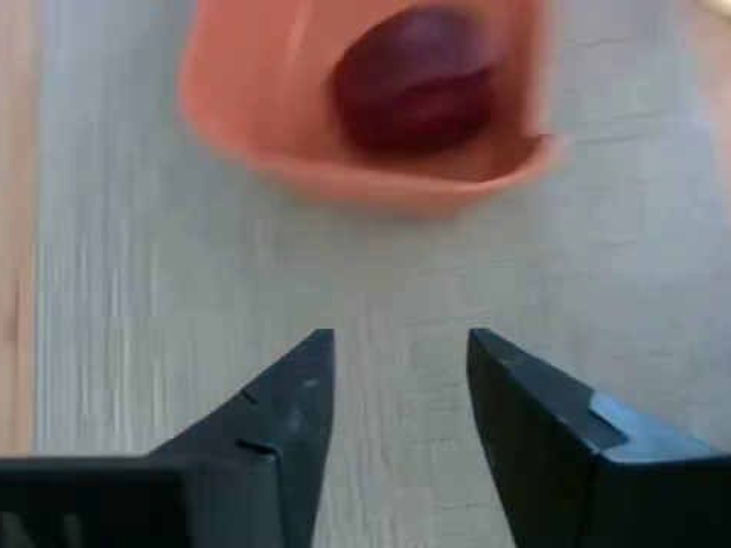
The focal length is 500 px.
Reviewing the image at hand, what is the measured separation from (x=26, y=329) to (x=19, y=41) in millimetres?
160

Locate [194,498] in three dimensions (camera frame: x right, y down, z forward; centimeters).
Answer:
(-1.2, 1.6, 3.5)

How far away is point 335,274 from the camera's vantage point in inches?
9.47

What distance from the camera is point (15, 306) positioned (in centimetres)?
24.7

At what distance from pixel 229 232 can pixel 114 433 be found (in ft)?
0.36

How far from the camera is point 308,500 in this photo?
0.254 ft

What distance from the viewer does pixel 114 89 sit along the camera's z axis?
26.1 centimetres

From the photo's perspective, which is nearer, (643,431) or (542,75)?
(643,431)

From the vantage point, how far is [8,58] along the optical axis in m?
0.27

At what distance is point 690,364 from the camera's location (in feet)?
0.74

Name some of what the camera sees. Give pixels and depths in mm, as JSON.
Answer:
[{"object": "dark red round fruit", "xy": [414, 76], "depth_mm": 212}]

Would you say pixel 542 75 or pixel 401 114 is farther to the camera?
pixel 542 75

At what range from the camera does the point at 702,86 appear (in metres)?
0.24

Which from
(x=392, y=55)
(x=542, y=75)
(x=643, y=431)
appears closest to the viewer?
(x=643, y=431)

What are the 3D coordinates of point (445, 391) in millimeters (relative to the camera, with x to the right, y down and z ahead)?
(37, 54, 229)

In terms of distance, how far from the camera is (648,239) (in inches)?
9.22

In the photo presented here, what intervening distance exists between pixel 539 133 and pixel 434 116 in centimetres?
6.2

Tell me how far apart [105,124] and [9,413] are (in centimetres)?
15.2
